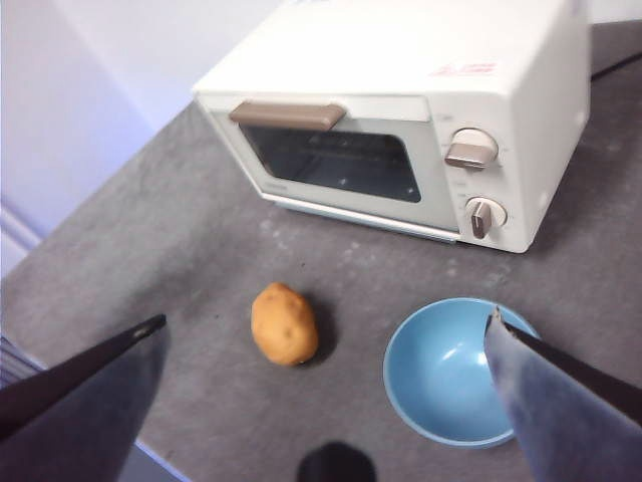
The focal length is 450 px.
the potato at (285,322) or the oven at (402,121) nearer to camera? The oven is nearer.
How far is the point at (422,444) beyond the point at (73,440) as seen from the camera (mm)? About 286 mm.
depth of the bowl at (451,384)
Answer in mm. That's 389 mm.
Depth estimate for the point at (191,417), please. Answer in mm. It's 467 mm away.
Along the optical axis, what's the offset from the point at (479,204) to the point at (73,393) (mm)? I'd say -306 mm.
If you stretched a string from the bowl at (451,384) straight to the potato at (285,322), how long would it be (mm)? ~160 mm
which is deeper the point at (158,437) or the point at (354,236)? The point at (354,236) is deeper.
